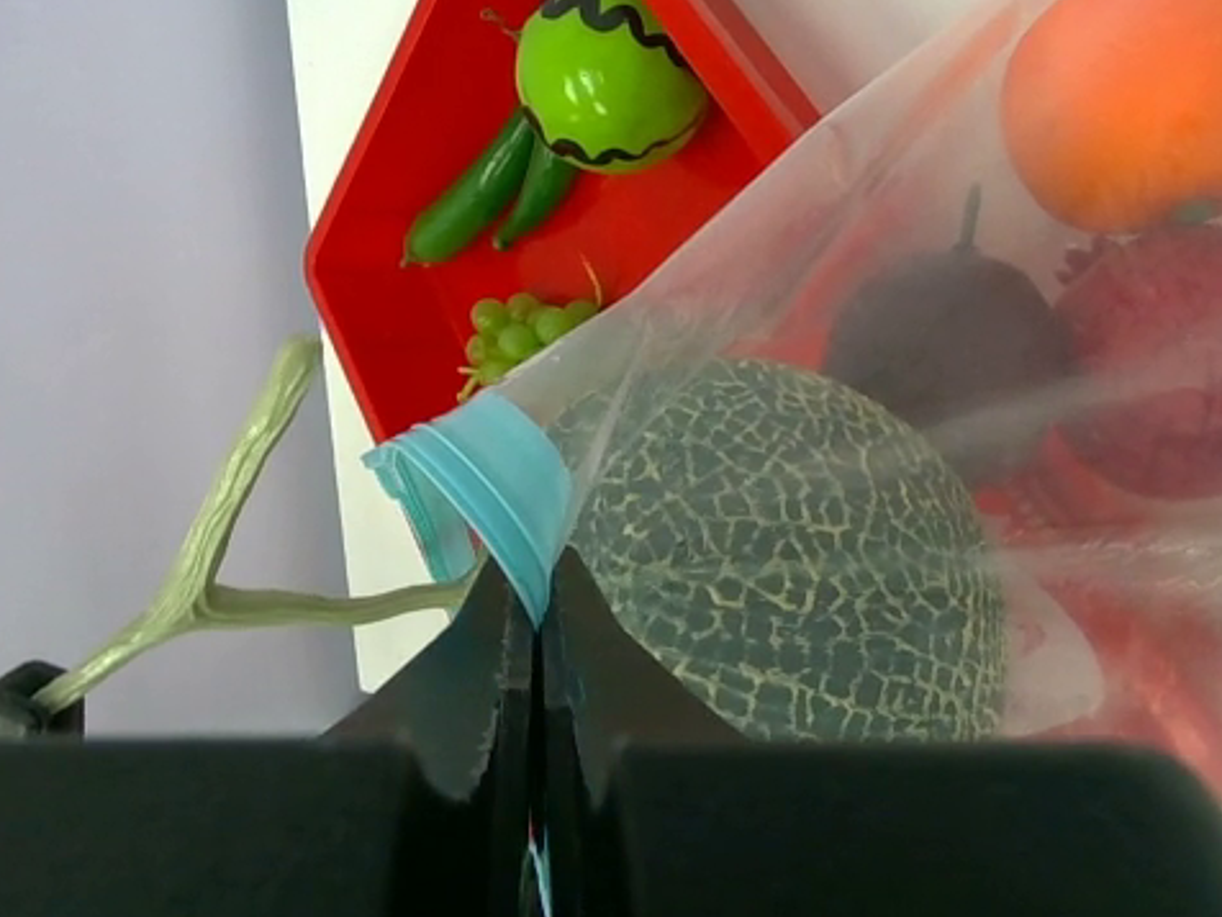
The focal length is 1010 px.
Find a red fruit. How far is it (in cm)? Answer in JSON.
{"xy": [1169, 401], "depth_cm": 29.2}
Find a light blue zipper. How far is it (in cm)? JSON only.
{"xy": [489, 484], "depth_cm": 13.5}
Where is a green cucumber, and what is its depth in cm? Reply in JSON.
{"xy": [476, 196], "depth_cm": 53.6}
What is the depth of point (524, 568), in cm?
12.8
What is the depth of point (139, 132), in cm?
72.2
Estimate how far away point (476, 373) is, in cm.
54.2
